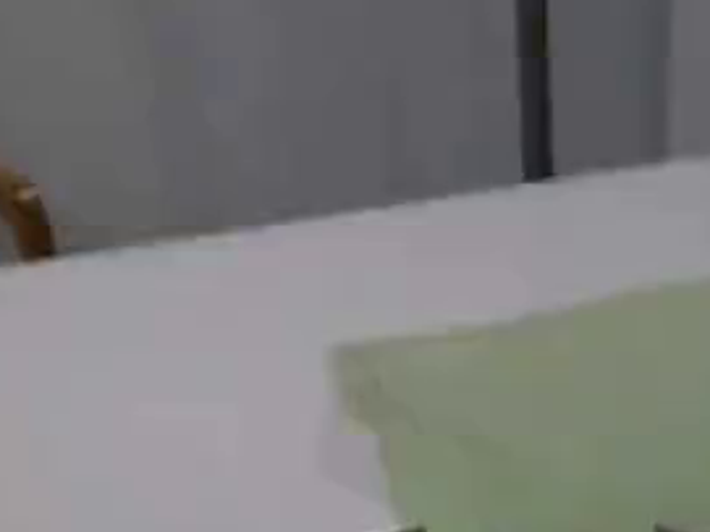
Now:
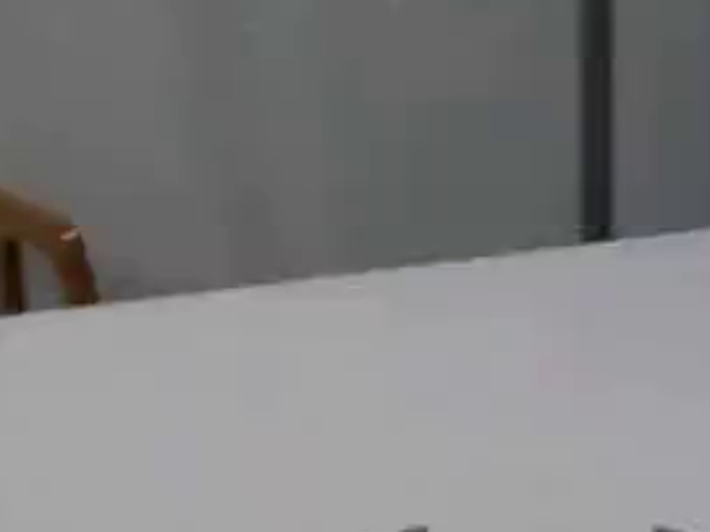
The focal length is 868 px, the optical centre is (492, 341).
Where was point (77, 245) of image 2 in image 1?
[35, 202]
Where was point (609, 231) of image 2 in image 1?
[551, 170]
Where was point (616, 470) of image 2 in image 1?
[555, 377]
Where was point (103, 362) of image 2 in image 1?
[92, 307]
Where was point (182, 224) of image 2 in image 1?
[129, 177]
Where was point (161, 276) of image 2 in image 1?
[111, 230]
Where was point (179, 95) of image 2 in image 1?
[119, 48]
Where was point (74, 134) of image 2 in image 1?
[15, 90]
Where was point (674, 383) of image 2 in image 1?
[604, 305]
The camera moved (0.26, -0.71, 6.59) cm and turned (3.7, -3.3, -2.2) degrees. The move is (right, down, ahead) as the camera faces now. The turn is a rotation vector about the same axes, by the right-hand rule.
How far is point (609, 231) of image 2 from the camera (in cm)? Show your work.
Same point in image 1: (551, 170)
Lens distortion: small
Corrected for the turn = (551, 170) rotated by (-3.7, 3.3, 2.2) degrees = (606, 230)
Disparity in x = 606 - 609 = -3 px, too small to triangulate
Depth by eye ≈ 179.6 cm
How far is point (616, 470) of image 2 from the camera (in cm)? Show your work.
Same point in image 1: (555, 377)
Lens distortion: small
Corrected for the turn = (555, 377) rotated by (-3.7, 3.3, 2.2) degrees = (603, 437)
Disparity in y = 437 - 470 = -33 px
Pixels from centre = 437 - 341 = 96 px
Depth = (focal length · move down - pixels from centre · move ahead) / disparity = (868 · (-0.71) - 96 · 6.59) / (-33) = (-616.28 - 632.64) / (-33) = -1248.92 / (-33) = 37.8 cm
